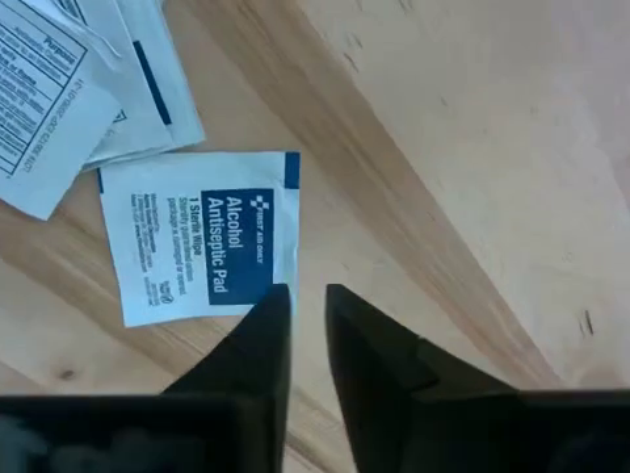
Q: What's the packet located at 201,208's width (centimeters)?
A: 5 centimetres
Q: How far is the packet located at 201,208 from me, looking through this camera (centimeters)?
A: 11 centimetres
